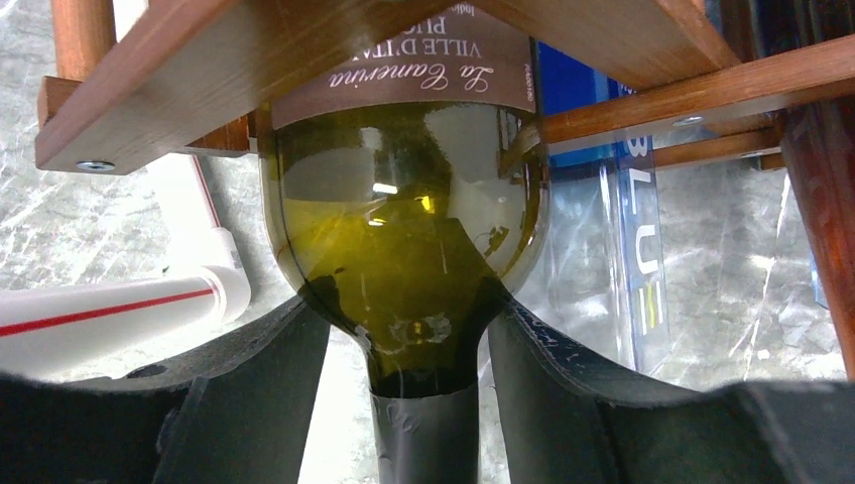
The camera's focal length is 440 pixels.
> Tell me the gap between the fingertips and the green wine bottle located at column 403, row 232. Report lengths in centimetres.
The green wine bottle located at column 403, row 232 lies roughly 6.2 cm from the fingertips.
